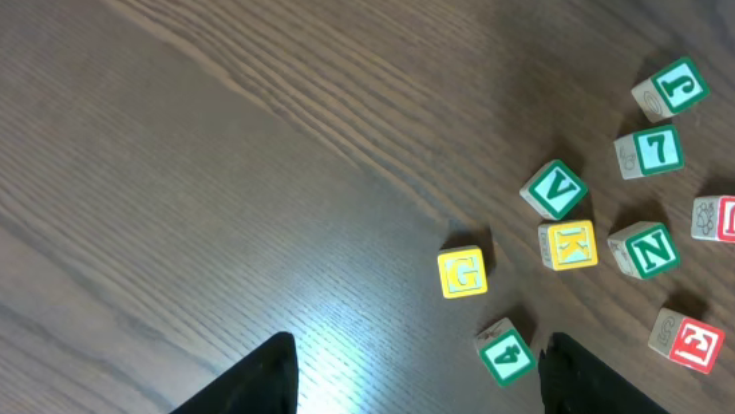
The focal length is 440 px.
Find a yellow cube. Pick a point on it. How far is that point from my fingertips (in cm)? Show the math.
Where the fingertips would meet: pixel (410, 358), depth ≈ 9.5 cm
Yellow cube: pixel (462, 273), depth ≈ 29.3 cm
Ahead = object depth - fingertip depth = 29.3 - 9.5 = 19.8 cm
Right of the fingertips ≈ 3.3 cm
Down from the fingertips ≈ 1.3 cm
Total distance = √(ahead² + right² + down²) = √(19.8² + 3.3² + 1.3²) = 20.1 cm
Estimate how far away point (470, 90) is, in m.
0.326
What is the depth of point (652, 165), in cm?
28.9
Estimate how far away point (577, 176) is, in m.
0.321
